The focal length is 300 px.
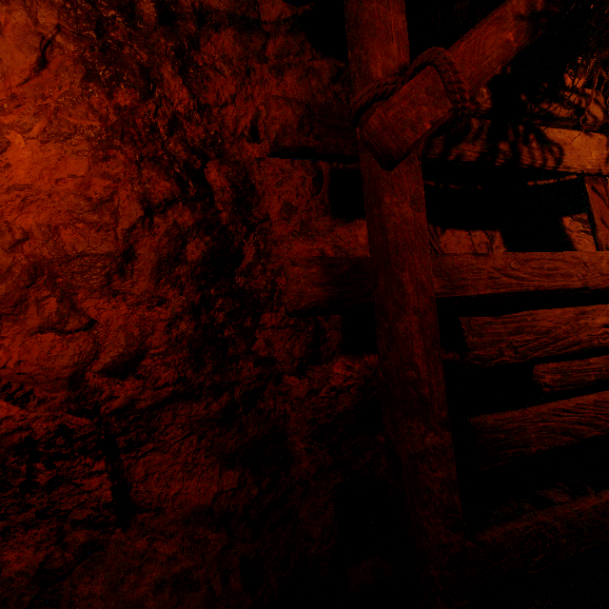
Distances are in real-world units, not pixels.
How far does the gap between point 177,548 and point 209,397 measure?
73 cm

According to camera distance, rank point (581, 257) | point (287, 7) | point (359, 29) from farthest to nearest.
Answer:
point (287, 7) > point (581, 257) > point (359, 29)

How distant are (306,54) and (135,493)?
2560 mm

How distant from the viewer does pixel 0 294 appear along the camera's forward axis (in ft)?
4.21

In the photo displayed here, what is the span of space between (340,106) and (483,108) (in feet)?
2.69

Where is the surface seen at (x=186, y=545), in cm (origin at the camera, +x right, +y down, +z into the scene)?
(-58, 117, 148)

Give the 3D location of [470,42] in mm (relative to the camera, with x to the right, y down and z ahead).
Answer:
(628, -991, 1151)

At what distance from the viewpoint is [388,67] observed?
1227mm

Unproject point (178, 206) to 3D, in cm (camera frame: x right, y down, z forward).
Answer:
(-64, -50, 155)

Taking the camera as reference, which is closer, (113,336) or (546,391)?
(113,336)

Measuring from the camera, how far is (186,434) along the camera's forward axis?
59.0 inches

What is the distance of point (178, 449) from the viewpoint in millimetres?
1490

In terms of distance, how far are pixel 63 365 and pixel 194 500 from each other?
877 mm

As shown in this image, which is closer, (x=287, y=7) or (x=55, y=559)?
(x=55, y=559)

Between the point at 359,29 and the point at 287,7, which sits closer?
the point at 359,29

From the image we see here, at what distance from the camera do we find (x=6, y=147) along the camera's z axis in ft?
4.58

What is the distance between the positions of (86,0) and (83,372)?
1870 mm

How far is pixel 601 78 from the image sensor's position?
6.50 feet

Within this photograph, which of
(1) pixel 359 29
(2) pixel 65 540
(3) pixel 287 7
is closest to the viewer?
(1) pixel 359 29

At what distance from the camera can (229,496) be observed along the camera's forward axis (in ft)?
5.02

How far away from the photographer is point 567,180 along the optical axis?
7.29 ft

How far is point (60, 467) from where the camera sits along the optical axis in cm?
136

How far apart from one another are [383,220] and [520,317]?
950 mm
